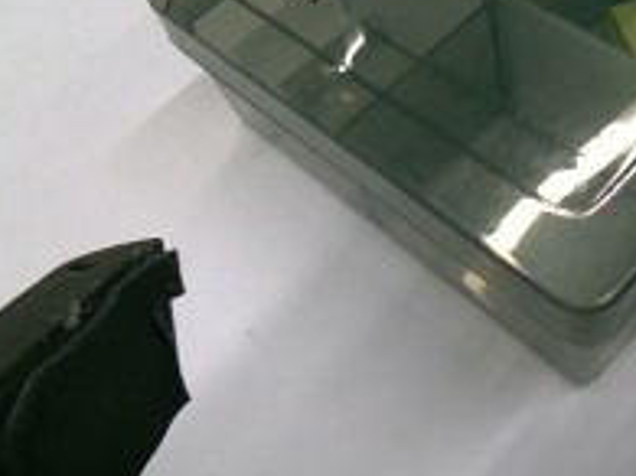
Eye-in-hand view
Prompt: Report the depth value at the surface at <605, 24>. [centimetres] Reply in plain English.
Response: Close to 19 cm.

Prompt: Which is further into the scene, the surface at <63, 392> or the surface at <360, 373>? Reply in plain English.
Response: The surface at <360, 373>.

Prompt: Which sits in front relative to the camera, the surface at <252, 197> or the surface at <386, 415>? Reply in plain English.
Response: The closer one is the surface at <386, 415>.

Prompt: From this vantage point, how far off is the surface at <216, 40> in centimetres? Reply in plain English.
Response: Estimated at 17 cm.

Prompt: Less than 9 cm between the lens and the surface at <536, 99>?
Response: Nope.

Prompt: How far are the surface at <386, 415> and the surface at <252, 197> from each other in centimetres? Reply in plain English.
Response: Approximately 7 cm.

